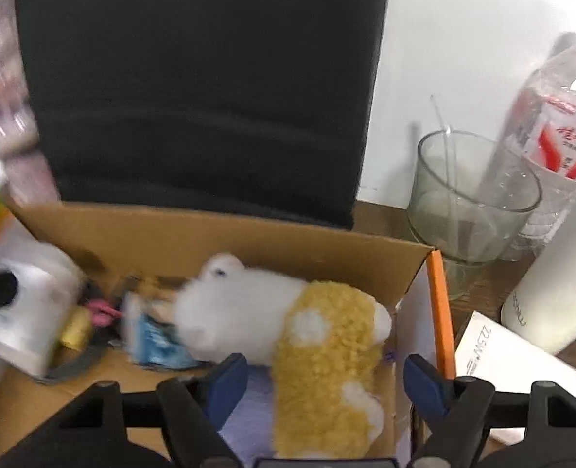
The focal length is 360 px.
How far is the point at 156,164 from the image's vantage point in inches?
8.73

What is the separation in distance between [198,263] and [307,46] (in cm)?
14.5

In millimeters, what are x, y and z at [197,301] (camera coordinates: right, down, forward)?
(-48, 35, 185)

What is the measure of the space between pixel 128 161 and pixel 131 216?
0.043 m

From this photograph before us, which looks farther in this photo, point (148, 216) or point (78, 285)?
point (78, 285)

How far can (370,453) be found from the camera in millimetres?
171

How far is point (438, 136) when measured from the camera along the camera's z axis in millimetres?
229

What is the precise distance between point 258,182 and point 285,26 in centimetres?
9.2

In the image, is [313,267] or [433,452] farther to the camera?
[313,267]

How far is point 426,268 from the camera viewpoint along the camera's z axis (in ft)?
0.627

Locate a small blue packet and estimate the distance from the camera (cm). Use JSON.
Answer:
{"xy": [159, 342], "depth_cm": 20.3}

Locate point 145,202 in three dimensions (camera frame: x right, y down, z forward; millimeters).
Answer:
(-103, -25, 248)

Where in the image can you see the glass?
(472, 201)

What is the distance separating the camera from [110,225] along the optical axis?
0.217 meters

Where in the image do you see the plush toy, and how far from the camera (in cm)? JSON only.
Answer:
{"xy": [306, 338], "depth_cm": 16.7}

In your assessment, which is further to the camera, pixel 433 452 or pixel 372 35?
pixel 372 35

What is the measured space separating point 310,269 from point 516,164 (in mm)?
167

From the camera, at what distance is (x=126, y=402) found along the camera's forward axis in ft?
0.259

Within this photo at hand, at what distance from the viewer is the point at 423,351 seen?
167mm

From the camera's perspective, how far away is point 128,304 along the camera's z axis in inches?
8.63
